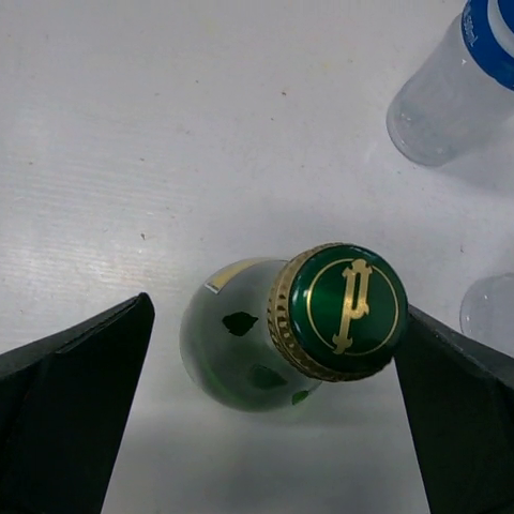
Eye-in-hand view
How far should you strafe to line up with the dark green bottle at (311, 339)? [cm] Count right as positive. 1.1
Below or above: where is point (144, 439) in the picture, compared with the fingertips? Below
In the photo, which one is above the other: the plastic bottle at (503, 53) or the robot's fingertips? The plastic bottle at (503, 53)
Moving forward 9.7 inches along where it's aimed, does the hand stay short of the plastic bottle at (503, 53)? Nope
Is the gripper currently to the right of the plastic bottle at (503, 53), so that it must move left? Nope
